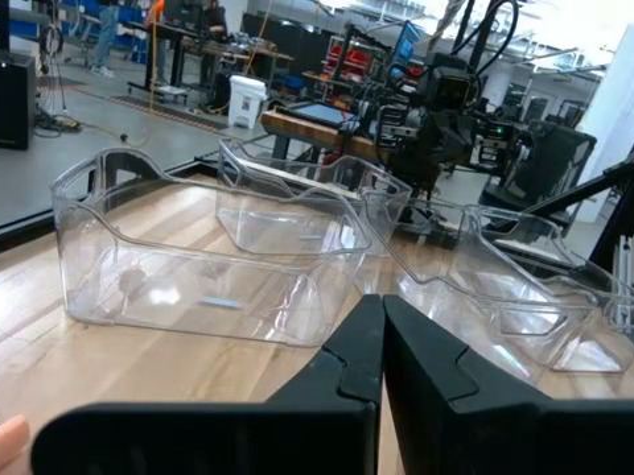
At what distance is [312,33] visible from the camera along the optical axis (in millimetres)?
5020

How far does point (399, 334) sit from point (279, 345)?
320 mm

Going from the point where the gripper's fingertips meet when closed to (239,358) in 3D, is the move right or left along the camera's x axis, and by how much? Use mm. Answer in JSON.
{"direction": "left", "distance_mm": 81}

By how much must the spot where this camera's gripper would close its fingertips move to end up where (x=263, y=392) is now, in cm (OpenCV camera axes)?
(-5.8, 9.8, 21.9)

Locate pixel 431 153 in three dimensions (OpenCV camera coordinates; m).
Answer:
(0.152, -0.111, 0.560)

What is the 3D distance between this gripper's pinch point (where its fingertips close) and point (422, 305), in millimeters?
424

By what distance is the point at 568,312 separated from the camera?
0.427 m

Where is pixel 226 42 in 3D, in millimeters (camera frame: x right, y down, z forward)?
(-1062, -2300, 5123)

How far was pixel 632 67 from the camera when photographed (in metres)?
4.099

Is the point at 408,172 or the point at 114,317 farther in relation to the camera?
the point at 408,172

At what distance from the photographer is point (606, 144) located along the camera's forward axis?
171.59 inches

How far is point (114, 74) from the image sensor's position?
575.4 centimetres

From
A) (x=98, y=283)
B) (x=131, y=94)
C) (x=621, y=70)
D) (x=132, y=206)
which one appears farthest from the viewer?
(x=131, y=94)

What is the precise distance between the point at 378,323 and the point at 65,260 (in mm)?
322

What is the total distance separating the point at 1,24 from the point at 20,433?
4.429 m

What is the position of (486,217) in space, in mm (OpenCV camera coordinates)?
(278, -33, 684)

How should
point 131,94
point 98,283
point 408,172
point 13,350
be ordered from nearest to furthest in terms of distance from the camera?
point 13,350 → point 98,283 → point 408,172 → point 131,94

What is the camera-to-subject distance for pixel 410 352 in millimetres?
74

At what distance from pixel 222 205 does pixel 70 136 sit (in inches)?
143.09

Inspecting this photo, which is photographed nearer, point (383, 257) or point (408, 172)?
point (383, 257)

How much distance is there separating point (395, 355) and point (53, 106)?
4.861 meters

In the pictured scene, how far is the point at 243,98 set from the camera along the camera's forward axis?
498.2 cm

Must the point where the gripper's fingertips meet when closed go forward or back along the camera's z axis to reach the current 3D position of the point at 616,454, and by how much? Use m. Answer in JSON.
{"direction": "back", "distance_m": 0.074}

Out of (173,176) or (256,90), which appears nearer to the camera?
(173,176)

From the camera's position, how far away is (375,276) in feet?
1.833

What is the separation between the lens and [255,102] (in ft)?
16.349

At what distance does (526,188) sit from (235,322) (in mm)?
3031
